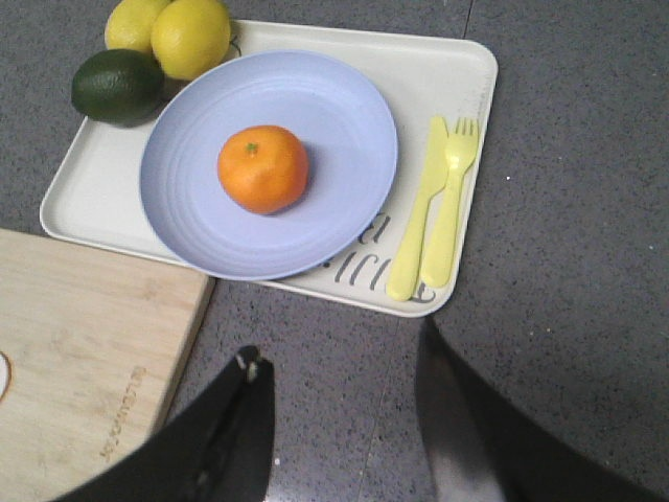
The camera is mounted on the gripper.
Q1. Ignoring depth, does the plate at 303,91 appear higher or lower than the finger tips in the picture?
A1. higher

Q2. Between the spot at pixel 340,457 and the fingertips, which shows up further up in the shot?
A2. the fingertips

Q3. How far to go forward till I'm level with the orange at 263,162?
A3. ~0.296m

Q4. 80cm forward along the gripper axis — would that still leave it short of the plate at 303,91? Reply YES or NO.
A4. NO

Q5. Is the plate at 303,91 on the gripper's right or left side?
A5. left

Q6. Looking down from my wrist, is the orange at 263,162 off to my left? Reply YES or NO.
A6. YES

